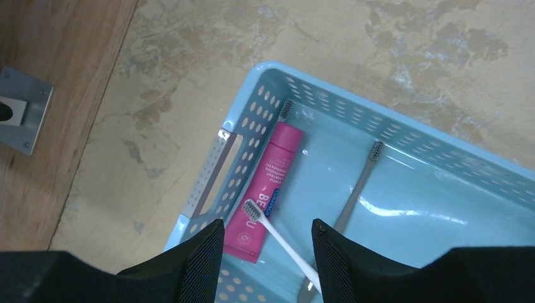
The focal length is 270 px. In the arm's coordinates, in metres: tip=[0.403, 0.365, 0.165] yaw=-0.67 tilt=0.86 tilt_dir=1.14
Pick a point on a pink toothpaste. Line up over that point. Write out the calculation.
Pink toothpaste: at (244, 230)
Going straight down, the gripper lands at: (305, 202)
Offset right in the image: about -0.060 m
Offset up in the image: about -0.029 m
Image right, in the arm's axes = (cos(yaw), sin(yaw)) = (cos(-0.67), sin(-0.67)) = (0.784, -0.621)
Image up, in the arm's axes = (-sin(yaw), cos(yaw)) = (0.621, 0.784)
Move = offset right * image right + offset up * image up = -0.060 * (0.784, -0.621) + (-0.029) * (0.621, 0.784) = (-0.065, 0.015) m
Target = tip + move = (0.403, 0.365) + (-0.065, 0.015) = (0.338, 0.380) m
Distance to move = sqrt((-0.065)^2 + 0.015^2) = 0.067 m
Lined up to begin with (within 0.02 m)? 0.067 >= 0.02, so no
